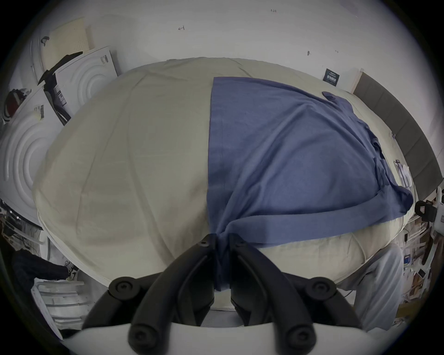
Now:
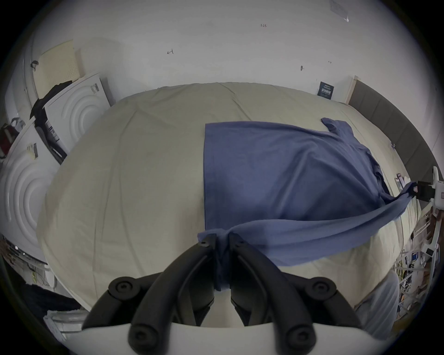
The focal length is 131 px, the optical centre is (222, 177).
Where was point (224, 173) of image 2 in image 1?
[230, 105]
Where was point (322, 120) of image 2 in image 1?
[323, 93]
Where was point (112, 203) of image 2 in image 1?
[116, 131]
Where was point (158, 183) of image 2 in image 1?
[166, 111]
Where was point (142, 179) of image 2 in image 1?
[150, 111]
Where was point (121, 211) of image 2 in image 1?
[125, 134]
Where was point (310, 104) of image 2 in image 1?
[313, 82]
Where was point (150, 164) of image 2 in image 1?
[160, 101]
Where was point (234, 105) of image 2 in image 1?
[240, 70]
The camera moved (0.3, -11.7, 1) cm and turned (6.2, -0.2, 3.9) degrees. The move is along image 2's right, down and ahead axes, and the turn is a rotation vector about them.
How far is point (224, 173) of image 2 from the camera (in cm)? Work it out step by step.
Same point in image 1: (230, 105)
Lens distortion: too large to triangulate
Estimated depth ~ 25.5 cm
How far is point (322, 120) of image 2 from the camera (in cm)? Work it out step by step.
Same point in image 1: (323, 93)
Lens distortion: too large to triangulate
Estimated depth ~ 40.9 cm
